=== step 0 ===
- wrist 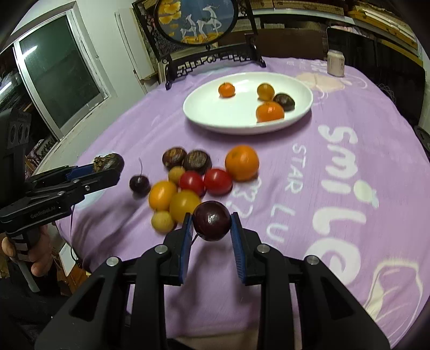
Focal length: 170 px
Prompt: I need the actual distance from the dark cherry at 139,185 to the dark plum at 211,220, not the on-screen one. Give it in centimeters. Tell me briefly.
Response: Close to 14.7 cm.

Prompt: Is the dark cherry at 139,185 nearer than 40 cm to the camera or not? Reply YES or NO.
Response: YES

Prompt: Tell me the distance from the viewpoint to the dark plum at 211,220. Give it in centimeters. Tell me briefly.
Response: 10.7 cm.

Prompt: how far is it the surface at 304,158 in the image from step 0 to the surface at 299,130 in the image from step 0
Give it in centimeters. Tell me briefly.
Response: Approximately 6.5 cm.

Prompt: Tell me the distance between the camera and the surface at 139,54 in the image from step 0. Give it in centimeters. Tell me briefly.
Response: Depth: 112.5 cm.

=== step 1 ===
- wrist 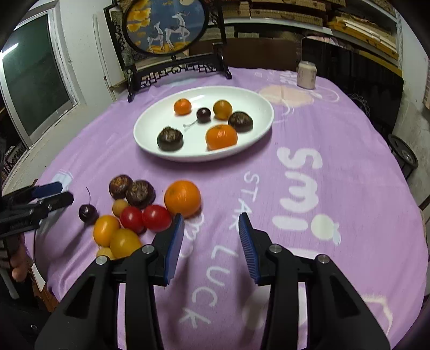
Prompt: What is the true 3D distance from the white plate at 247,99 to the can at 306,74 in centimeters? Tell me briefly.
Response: It comes to 27.5 cm.

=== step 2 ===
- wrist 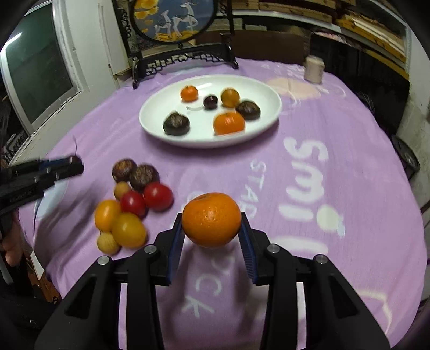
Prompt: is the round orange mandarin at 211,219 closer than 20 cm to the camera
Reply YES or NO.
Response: YES

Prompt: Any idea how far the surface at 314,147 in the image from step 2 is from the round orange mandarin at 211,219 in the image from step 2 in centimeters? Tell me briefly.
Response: My estimate is 20.4 cm.

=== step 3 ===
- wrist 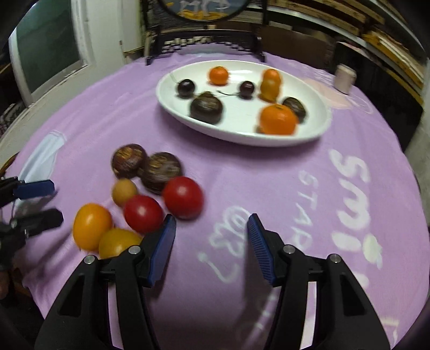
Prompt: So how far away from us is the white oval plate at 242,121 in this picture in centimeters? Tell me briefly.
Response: Maybe 19.3 cm.

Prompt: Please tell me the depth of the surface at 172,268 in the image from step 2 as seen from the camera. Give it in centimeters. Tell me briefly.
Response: 7.1 cm, roughly.

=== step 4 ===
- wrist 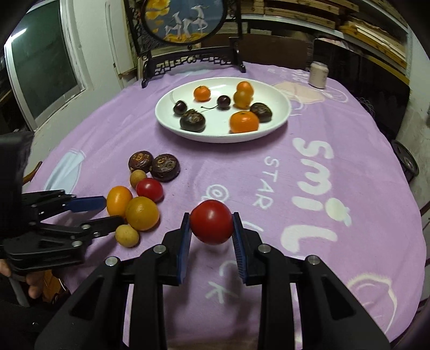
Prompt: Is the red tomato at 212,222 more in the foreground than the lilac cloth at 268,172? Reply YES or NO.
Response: YES

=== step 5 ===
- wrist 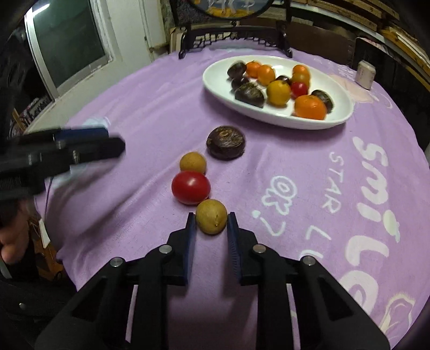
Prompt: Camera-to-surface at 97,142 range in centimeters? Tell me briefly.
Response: 8.8 cm.

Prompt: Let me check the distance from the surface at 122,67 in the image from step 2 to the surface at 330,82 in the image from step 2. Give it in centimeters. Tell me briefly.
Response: Estimated: 162.0 cm.

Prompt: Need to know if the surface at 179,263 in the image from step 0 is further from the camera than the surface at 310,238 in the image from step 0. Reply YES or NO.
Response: NO

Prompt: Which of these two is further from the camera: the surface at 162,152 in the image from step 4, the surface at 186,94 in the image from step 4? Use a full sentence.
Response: That would be the surface at 186,94 in the image from step 4.

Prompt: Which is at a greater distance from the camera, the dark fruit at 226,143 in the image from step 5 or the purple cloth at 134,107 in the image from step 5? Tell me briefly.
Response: Farther: the purple cloth

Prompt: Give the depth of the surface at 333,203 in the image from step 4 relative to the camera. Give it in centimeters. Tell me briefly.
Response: Somewhere near 16.1 cm.

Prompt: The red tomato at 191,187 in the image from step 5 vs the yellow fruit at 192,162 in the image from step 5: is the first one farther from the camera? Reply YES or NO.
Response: NO

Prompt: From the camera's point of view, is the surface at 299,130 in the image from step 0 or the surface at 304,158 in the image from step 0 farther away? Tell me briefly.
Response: That's the surface at 299,130 in the image from step 0.

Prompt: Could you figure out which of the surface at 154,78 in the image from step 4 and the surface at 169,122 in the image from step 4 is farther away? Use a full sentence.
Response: That would be the surface at 154,78 in the image from step 4.

